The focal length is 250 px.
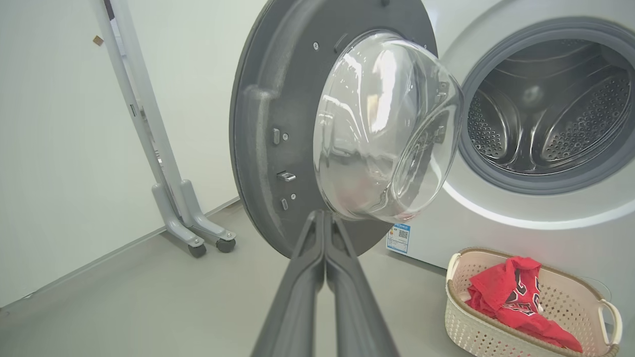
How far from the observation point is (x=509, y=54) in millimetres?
447

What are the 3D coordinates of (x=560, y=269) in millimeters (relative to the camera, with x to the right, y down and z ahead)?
(489, 183, 468)

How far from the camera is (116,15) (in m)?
0.625

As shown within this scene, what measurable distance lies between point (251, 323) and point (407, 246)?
1.412 ft

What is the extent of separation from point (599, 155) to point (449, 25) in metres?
0.366

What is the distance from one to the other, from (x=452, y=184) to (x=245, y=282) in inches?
21.17

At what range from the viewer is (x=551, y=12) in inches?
15.38

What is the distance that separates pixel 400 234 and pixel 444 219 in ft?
0.413

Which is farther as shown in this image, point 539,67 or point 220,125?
point 220,125

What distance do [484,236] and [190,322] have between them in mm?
657

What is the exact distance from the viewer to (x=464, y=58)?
1.612ft

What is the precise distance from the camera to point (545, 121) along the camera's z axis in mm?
477

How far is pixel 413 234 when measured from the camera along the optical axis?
2.125ft

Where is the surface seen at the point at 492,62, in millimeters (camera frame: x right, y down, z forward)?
(330, -219, 466)

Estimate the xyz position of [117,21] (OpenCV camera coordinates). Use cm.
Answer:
(-50.8, -39.9, 63.0)

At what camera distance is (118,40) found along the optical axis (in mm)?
647

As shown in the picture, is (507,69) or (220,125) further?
(220,125)

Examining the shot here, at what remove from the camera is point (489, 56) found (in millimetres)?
464

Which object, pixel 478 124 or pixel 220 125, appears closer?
pixel 478 124

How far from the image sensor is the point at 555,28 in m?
0.398
